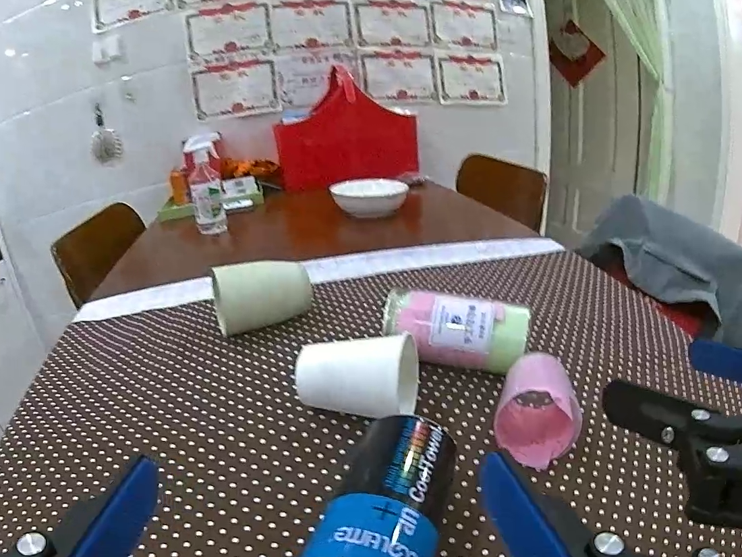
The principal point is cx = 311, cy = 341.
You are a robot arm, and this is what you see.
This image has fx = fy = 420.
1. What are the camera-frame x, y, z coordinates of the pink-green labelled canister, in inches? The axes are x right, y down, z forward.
(5.0, -0.3, 13.8)
